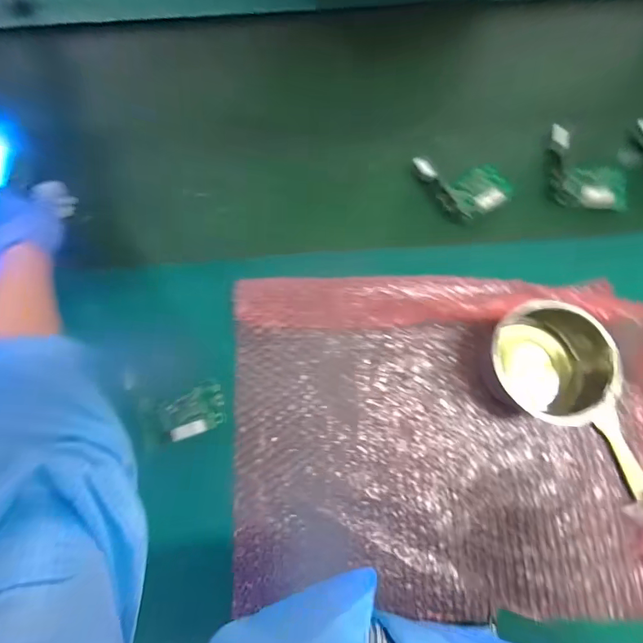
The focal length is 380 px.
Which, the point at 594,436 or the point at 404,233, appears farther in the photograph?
the point at 404,233

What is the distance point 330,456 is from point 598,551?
300 millimetres

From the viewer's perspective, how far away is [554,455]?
0.445 m

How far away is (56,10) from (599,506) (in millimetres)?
1066

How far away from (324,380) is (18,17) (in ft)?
2.494

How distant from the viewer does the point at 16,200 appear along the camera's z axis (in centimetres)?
42.3

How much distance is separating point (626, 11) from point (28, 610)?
3.621 ft

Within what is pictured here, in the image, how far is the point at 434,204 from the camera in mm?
533

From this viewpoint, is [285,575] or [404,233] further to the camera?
[404,233]

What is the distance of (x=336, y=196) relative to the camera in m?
0.531

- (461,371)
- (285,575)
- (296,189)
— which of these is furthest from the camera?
(296,189)

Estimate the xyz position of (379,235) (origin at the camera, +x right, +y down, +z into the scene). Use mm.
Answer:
(81, -122, 541)

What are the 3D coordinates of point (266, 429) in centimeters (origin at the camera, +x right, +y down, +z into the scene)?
(-6.5, 12.4, 44.4)

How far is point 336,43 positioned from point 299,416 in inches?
24.97

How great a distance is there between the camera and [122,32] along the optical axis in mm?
685

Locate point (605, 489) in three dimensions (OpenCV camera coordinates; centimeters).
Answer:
(31.2, 18.5, 43.8)

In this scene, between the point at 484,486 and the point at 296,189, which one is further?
the point at 296,189

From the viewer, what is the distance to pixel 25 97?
1.756 feet

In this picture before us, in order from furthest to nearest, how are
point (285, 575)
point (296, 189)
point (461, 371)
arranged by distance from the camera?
point (296, 189)
point (461, 371)
point (285, 575)

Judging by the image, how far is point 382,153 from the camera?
1.794 feet

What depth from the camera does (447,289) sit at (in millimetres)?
462

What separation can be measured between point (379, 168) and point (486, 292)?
0.743 ft

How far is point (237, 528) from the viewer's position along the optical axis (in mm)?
416
